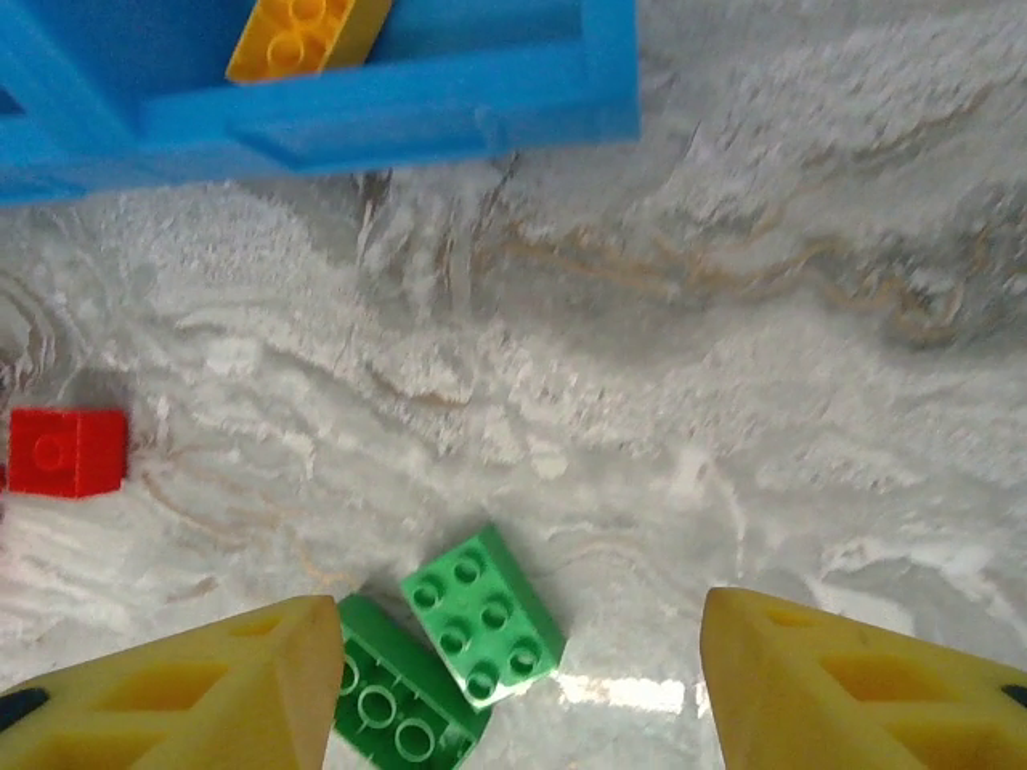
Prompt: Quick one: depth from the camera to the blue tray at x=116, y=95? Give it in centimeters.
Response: 17.0 centimeters.

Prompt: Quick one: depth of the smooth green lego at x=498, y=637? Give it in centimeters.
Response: 19.5 centimeters.

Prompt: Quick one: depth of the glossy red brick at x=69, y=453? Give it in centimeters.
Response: 22.7 centimeters.

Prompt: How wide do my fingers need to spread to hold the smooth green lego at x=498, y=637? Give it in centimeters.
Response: 3.5 centimeters.

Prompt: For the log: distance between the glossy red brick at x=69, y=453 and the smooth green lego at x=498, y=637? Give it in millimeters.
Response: 170 millimeters.

